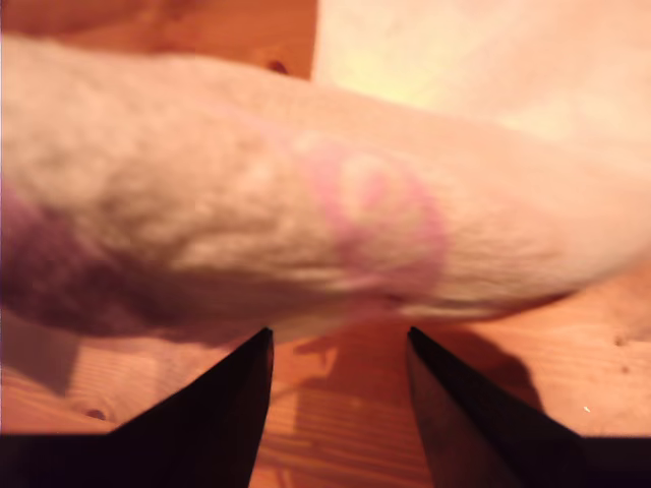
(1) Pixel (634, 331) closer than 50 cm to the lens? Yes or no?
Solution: Yes
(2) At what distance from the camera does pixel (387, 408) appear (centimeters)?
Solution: 24.5
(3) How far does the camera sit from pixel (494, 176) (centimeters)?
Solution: 24.5
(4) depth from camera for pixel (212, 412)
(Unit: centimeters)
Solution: 8.6
